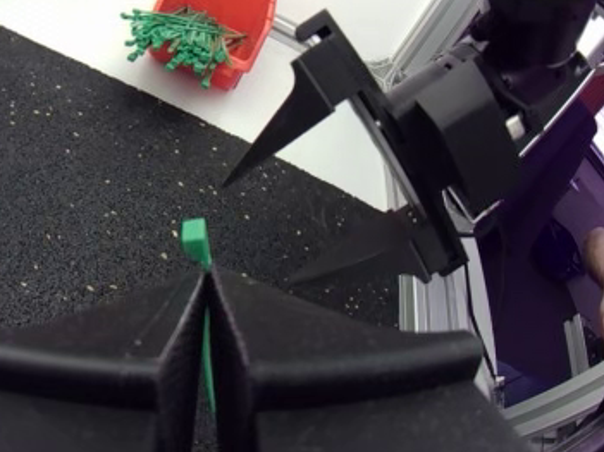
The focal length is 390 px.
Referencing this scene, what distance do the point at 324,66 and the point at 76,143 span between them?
0.886 ft

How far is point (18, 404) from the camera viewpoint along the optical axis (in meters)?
0.032

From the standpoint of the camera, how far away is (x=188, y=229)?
0.101m

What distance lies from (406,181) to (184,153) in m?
0.266

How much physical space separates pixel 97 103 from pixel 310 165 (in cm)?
27.7

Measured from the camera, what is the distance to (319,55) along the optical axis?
0.555 feet

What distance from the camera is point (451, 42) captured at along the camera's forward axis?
2.206ft

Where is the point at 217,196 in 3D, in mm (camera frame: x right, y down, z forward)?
(-84, -29, 381)

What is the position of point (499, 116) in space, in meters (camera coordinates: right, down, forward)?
(0.075, -0.036, 0.128)

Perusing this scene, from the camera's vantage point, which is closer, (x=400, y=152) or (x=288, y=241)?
(x=400, y=152)

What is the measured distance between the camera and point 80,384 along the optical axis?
0.036 meters

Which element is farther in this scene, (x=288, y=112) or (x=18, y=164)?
(x=18, y=164)

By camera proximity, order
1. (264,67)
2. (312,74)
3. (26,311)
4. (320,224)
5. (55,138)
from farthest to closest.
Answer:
(264,67) → (320,224) → (55,138) → (26,311) → (312,74)

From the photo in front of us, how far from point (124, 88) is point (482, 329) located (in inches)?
22.82

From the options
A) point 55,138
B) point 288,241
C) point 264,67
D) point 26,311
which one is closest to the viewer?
point 26,311

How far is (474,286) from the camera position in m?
0.566

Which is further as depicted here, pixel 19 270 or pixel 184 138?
pixel 184 138

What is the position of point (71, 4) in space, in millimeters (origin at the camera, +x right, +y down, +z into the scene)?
(-342, -341, 450)

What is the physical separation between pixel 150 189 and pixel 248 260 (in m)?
0.113

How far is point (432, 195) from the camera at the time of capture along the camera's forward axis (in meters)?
0.199

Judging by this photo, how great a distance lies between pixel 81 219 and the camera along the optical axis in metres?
0.286

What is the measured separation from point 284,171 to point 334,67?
11.34 inches

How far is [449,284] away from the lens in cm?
48.0
